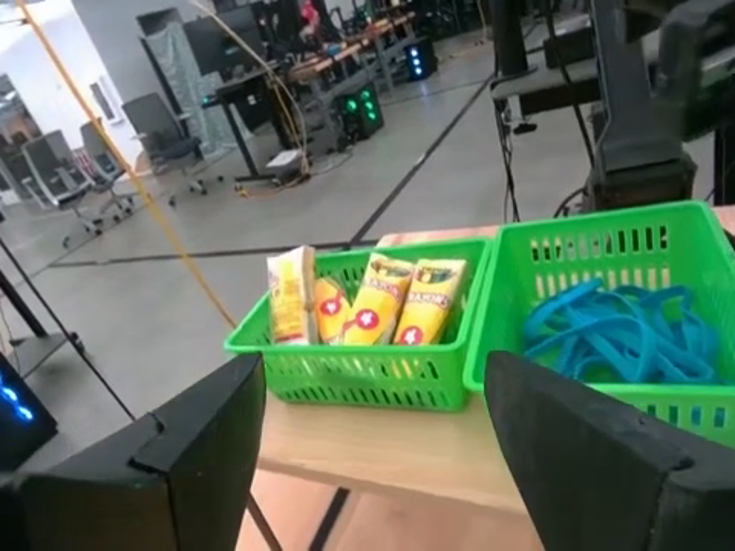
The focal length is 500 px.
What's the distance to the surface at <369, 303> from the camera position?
I'd estimate 31cm.
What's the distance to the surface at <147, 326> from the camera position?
I'd estimate 279cm.
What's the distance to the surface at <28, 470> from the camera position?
I'd estimate 200cm.
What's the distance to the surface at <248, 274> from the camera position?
I'd estimate 300cm.
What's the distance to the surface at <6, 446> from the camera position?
I'd estimate 210cm.
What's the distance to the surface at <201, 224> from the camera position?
I'd estimate 417cm.
